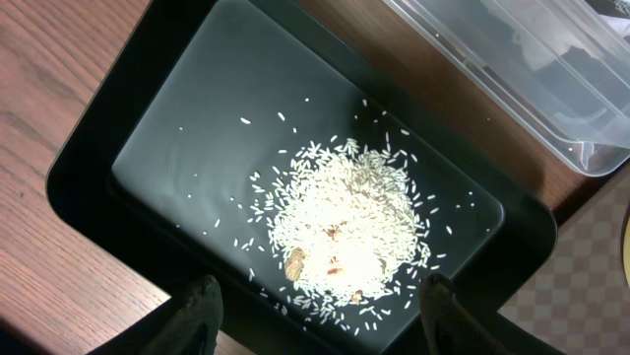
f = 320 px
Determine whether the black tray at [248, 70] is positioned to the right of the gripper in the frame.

no

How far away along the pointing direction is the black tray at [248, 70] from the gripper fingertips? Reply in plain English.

Along where the gripper points, the separation between its tips and the black tray at [248, 70] is 151 millimeters.

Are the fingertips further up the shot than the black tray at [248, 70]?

No.

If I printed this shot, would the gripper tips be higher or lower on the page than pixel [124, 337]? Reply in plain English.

The gripper tips are higher in the shot.

